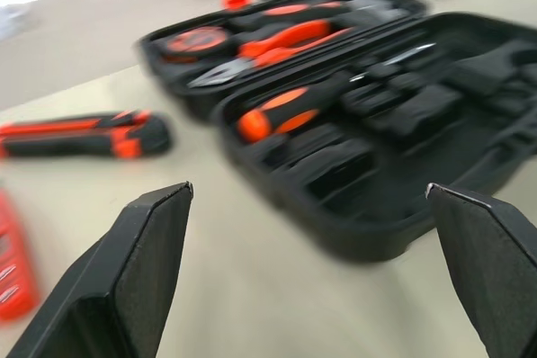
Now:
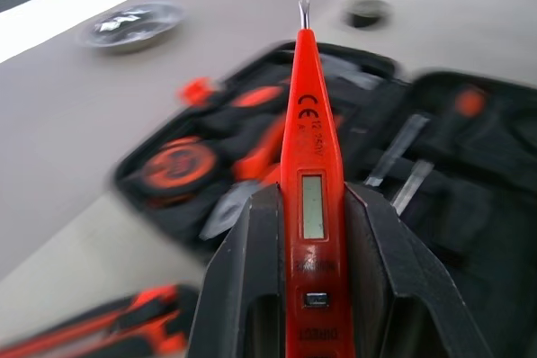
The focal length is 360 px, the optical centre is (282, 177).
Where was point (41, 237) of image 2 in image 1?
[80, 81]
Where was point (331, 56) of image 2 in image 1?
out of view
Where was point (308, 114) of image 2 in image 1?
moved
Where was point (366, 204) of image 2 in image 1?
on the gripper
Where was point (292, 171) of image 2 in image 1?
moved
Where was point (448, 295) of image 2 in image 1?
on the gripper
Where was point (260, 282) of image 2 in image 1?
on the gripper
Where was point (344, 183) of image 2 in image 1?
on the gripper
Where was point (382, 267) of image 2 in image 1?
on the gripper
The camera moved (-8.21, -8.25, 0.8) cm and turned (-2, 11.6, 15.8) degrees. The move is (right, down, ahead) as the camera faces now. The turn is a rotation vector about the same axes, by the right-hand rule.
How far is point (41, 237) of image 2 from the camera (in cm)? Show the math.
Same point in image 1: (80, 81)
Lens distortion: small
Corrected for the turn = (80, 81) rotated by (2, -11.6, -15.8) degrees = (-57, 131)
Parallax in y = 131 - 237 = -106 px
Pixels from centre = 131 - 177 = -46 px
Depth = (focal length · move down - pixels from centre · move ahead) / parallax = (360 · (-8.25) - (-46) · 0.8) / (-106) = (-2970 - (-36.8)) / (-106) = -2933.2 / (-106) = 27.7 cm
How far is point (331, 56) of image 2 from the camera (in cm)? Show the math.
Same point in image 1: out of view, so can't triangulate
Depth by eye ≈ 34.3 cm
